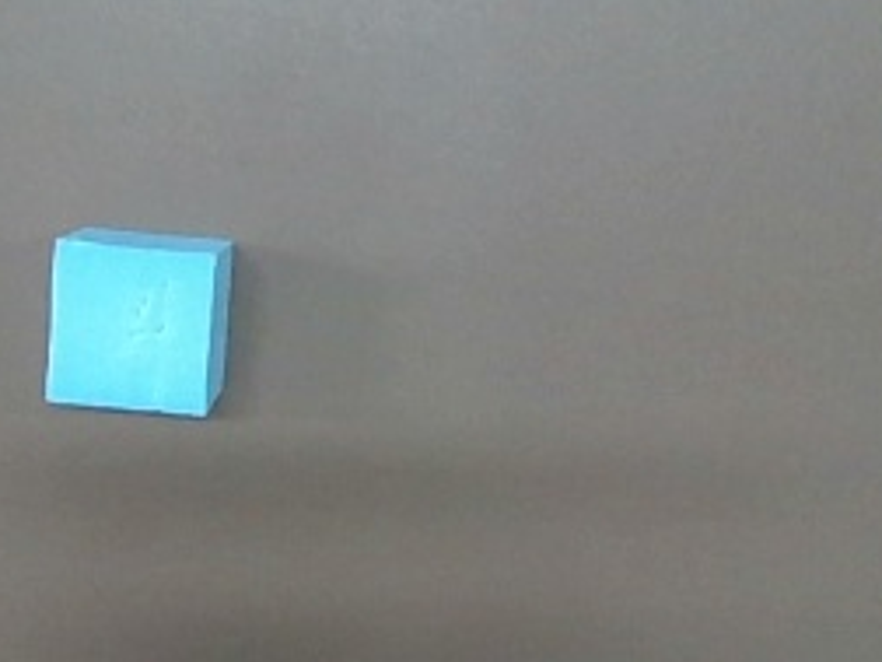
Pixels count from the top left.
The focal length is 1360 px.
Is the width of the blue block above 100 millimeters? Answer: No
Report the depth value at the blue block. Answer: Looks like 497 millimeters.
